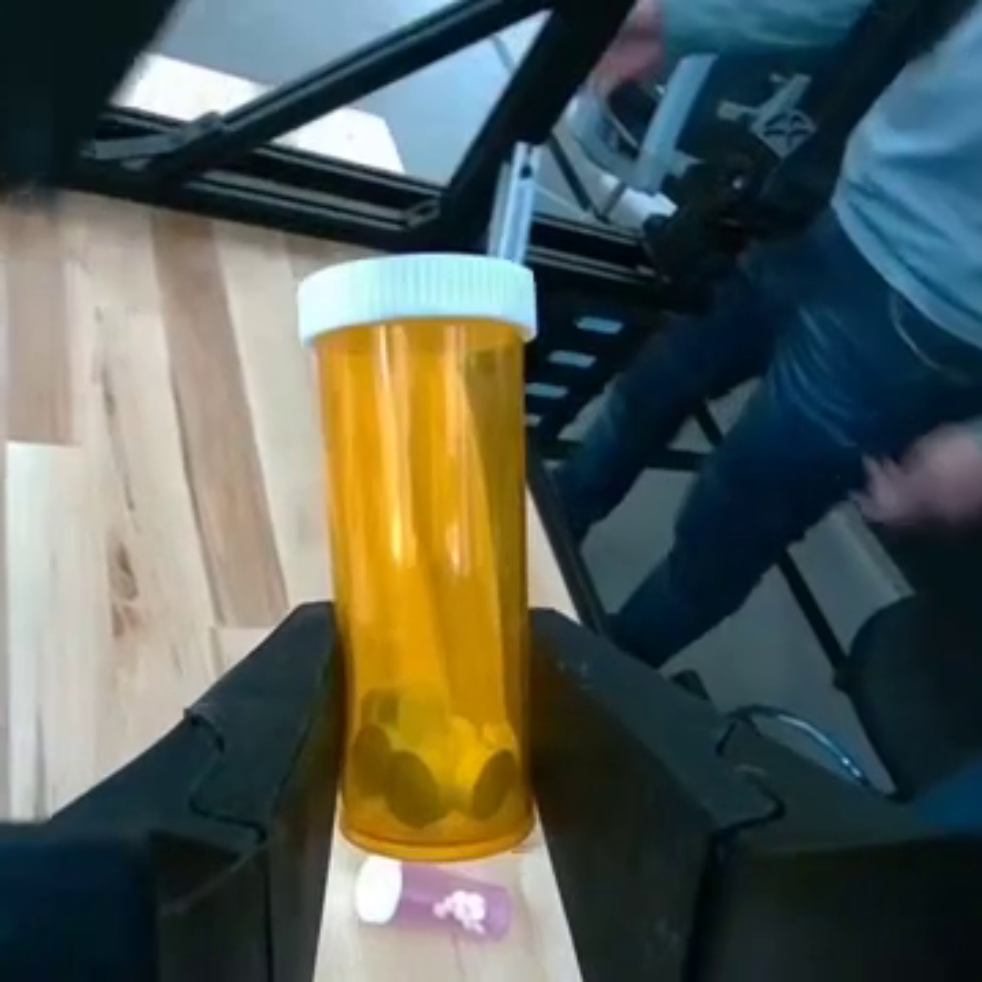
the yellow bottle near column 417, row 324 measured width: 0.02 m
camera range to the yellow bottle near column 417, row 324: 0.09 m
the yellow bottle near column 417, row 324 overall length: 0.06 m
